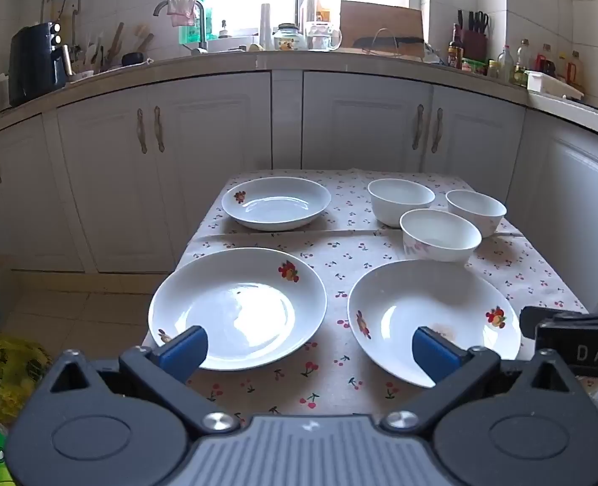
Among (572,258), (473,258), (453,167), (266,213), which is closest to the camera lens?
(473,258)

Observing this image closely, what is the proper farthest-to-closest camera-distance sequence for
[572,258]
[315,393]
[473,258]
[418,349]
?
[572,258]
[473,258]
[315,393]
[418,349]

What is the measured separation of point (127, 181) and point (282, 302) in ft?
2.771

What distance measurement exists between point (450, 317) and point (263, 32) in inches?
48.09

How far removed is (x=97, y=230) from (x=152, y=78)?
1.977 feet

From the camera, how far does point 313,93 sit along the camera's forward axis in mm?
808

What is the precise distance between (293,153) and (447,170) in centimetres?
49.6

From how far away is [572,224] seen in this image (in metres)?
0.642

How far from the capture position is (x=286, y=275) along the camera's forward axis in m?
0.363

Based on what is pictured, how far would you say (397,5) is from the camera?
3.625 ft

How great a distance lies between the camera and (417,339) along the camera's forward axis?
124 mm

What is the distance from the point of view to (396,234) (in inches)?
18.46

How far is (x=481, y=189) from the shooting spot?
3.121 ft

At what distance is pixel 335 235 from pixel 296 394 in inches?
10.68

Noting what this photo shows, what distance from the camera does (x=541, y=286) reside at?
34.5cm

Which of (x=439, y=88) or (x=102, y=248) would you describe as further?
(x=102, y=248)

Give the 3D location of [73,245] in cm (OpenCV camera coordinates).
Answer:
(-91.7, 0.1, 103.6)

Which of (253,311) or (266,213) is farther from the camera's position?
(266,213)

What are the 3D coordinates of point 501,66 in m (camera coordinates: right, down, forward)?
(0.787, -0.710, 0.902)

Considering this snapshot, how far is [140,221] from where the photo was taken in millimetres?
996

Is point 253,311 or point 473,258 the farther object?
point 473,258

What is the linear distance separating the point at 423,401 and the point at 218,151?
0.922m

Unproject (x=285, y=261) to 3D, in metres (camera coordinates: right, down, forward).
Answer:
(-0.015, 0.021, 0.367)
